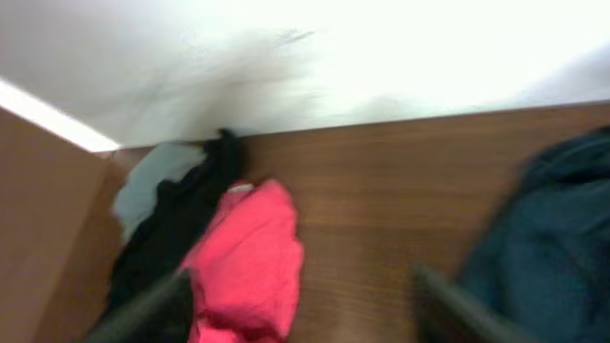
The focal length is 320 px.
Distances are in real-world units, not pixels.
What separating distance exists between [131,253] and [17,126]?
0.302 m

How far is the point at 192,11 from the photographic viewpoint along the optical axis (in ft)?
1.058

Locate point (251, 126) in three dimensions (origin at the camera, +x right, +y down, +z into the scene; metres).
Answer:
(-0.088, -0.073, 0.518)

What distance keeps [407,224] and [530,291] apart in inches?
5.13

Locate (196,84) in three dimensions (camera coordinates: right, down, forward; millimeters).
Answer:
(-151, -121, 437)

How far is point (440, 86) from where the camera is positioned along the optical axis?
1.201ft

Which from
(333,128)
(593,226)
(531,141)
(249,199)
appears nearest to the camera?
(593,226)

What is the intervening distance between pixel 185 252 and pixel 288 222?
5.96 inches

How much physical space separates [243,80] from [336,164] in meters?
0.169

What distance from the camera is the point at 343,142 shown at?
1.500ft

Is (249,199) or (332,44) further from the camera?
(249,199)

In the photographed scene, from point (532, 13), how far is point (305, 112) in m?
0.275

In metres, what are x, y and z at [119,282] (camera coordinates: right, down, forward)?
(-0.266, 0.159, 0.449)

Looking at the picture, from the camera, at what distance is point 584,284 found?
28.2cm

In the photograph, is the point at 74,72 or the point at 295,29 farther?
the point at 74,72

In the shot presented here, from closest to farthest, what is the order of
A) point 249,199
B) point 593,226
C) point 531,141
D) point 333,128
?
1. point 593,226
2. point 531,141
3. point 249,199
4. point 333,128

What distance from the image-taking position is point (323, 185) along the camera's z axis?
0.441 metres

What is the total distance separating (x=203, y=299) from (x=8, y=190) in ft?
1.344

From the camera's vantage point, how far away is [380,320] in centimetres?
34.0

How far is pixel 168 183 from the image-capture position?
20.06 inches

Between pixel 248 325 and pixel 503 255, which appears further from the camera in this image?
pixel 248 325

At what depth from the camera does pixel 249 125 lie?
516 mm

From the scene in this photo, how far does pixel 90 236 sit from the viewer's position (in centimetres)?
59.2
